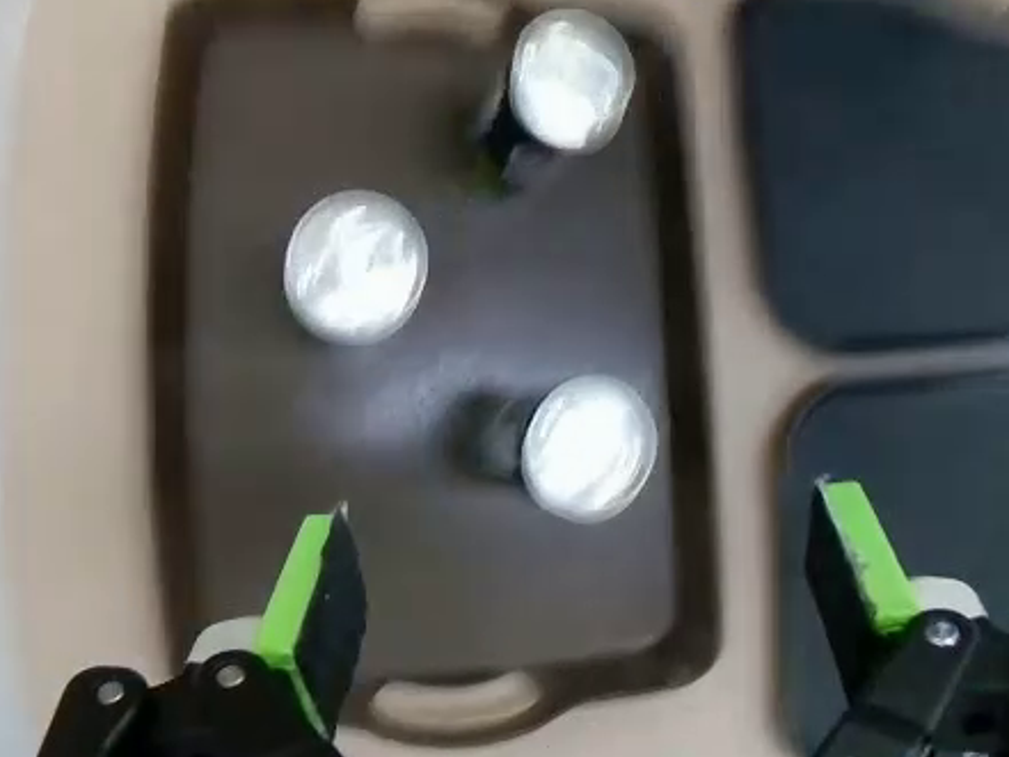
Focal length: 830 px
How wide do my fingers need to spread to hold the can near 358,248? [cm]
5.3 cm
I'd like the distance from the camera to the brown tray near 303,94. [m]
0.422 m
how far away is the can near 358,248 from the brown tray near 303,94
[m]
0.159 m
